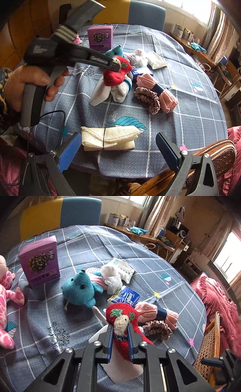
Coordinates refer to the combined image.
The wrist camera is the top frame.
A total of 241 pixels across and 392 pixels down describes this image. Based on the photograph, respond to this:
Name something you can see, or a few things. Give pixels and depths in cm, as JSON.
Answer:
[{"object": "white sock", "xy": [99, 93], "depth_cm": 19.3}]

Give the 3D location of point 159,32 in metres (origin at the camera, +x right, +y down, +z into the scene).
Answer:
(0.328, -0.578, 0.517)

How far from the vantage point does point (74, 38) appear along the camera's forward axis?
0.256 ft

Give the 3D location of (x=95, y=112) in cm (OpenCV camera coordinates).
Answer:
(-5.5, 1.7, 21.1)

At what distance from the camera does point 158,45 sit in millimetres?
407

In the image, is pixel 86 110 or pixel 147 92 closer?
pixel 86 110

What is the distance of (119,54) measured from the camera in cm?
27.6

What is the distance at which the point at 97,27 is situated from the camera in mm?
274

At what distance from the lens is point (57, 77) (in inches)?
4.25

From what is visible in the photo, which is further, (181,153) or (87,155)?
(87,155)

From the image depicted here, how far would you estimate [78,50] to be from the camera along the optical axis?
79 millimetres

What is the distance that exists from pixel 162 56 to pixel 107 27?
0.966 ft

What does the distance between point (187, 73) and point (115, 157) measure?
448mm

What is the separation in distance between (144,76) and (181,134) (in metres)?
0.178

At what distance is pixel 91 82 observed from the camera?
0.260m

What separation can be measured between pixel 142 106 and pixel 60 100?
219mm

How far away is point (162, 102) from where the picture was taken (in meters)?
0.201

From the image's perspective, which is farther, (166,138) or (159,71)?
(159,71)
